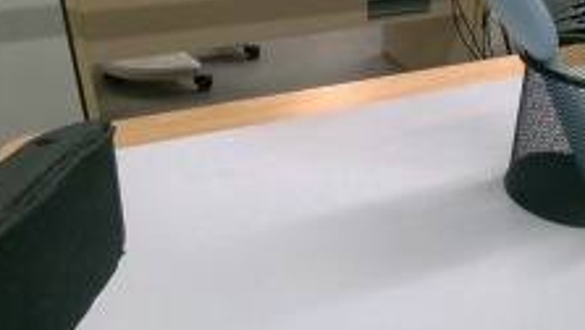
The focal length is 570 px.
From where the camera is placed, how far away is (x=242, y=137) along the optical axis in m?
0.461

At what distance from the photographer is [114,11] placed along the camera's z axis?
1.396 meters

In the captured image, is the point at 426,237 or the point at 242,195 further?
the point at 242,195

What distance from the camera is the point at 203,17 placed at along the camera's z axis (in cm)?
147.6

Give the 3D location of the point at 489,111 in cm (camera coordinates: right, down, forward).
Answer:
(17.2, -4.7, 48.6)

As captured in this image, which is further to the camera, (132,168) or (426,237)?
(132,168)

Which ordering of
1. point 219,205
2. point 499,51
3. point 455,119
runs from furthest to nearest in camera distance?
point 499,51 > point 455,119 > point 219,205

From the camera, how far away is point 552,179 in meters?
0.341

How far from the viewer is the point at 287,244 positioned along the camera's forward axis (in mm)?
344

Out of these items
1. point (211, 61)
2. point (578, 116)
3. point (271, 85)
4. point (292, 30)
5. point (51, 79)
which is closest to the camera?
point (578, 116)

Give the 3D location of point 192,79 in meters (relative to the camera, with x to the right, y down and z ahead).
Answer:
(-0.366, -0.319, 2.117)

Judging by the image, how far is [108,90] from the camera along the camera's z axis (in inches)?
81.11

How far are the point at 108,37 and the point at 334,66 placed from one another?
1.010 metres

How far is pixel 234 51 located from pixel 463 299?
2.165 meters

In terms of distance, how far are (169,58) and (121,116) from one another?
0.945 ft

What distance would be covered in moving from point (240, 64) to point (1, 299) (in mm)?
2238

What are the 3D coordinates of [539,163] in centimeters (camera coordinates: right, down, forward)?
(15.2, -0.1, 34.4)

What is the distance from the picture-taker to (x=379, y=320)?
29.1 cm

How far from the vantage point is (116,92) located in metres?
2.030

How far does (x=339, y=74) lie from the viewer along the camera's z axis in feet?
7.055

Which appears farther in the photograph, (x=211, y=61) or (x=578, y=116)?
(x=211, y=61)

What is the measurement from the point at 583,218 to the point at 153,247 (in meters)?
0.261

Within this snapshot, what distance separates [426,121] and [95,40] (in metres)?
1.153
